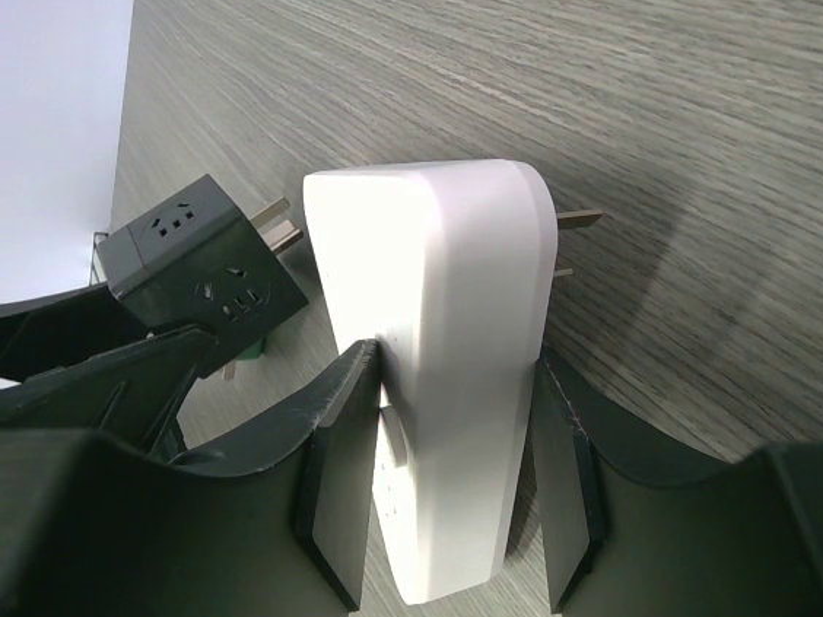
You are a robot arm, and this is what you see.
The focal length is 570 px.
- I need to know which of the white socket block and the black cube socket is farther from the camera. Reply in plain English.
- Farther: the black cube socket
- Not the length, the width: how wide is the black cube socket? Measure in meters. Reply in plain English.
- roughly 0.057 m
